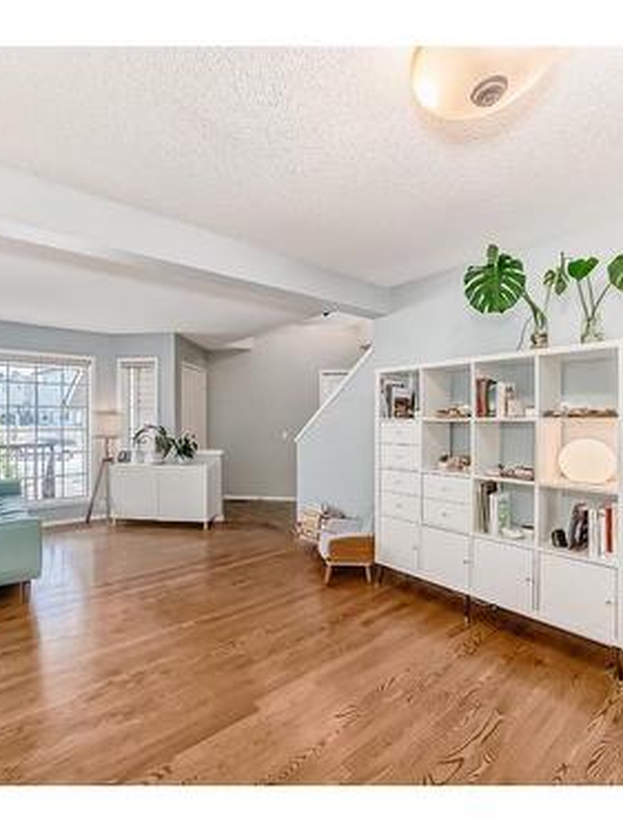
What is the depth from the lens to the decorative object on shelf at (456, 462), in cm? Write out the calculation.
Edges: (438, 463), (471, 463)
Actual size across the view ≈ 22.1 cm
Size in the image = 471 − 438 = 33 px
Focal length ≈ 450 px
Distance from the camera = focal length × actual size ÷ size in the image = 450 × 22.1 ÷ 33 = 301.4 cm
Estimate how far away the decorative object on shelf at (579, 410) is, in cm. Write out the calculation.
Edges: (543, 412), (618, 413)
Actual size across the view ≈ 39.7 cm
Size in the image = √((618 − 543)² + (413 − 412)²) = 75 px
Distance from the camera = focal length × actual size ÷ size in the image = 450 × 39.7 ÷ 75 = 238.2 cm
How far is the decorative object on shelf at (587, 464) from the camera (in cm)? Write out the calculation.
Edges: (557, 461), (618, 461)
Actual size across the view ≈ 32.0 cm
Size in the image = 618 − 557 = 61 px
Distance from the camera = focal length × actual size ÷ size in the image = 450 × 32.0 ÷ 61 = 236.1 cm
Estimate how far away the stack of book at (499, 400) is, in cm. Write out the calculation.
Edges: (475, 401), (522, 401)
Actual size across the view ≈ 28.9 cm
Size in the image = 522 − 475 = 47 px
Distance from the camera = focal length × actual size ÷ size in the image = 450 × 28.9 ÷ 47 = 276.7 cm
